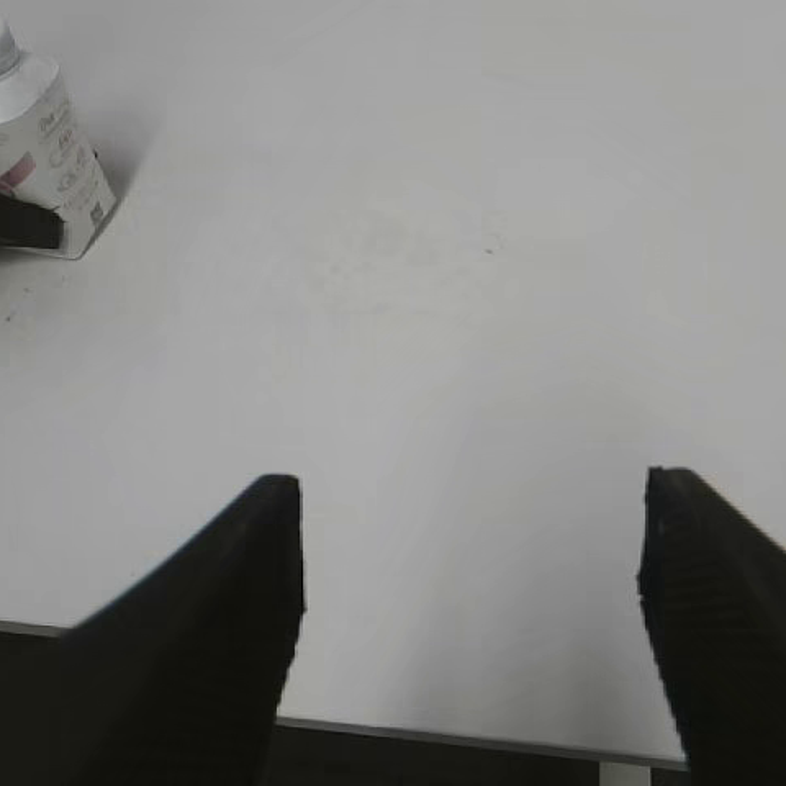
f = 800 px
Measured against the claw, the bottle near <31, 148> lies left.
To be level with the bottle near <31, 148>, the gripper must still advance 31cm.
